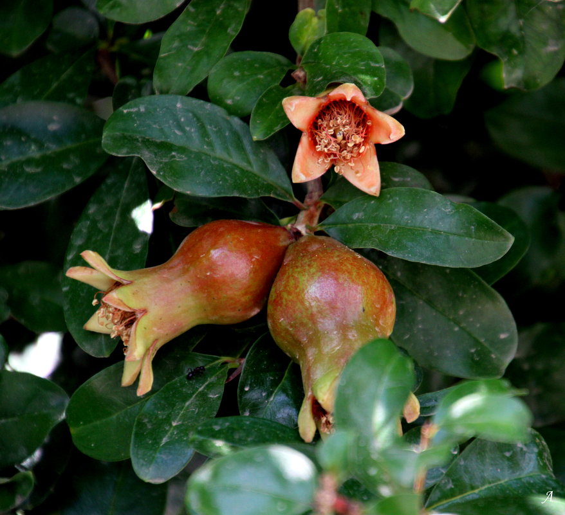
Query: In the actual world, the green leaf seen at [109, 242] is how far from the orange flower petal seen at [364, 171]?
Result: roughly 78 mm
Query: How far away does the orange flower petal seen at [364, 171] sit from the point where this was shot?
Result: roughly 253 mm
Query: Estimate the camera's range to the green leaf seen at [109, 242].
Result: roughly 270 mm
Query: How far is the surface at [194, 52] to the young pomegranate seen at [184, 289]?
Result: roughly 71 mm
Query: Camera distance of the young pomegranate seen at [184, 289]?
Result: roughly 244 mm
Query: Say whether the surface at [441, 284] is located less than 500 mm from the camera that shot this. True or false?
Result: true
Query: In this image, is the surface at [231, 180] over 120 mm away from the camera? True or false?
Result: true
